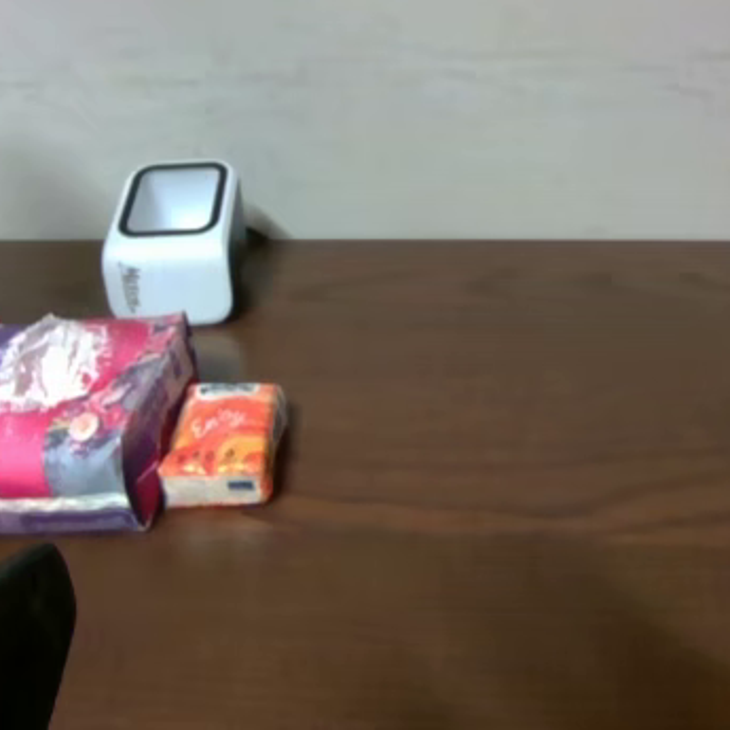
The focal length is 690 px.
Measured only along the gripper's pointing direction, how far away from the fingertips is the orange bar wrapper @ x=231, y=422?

About 8.8 inches.

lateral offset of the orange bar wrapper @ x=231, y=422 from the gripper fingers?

3.4 inches left.

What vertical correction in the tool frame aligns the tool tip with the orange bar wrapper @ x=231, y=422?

4.2 inches down.

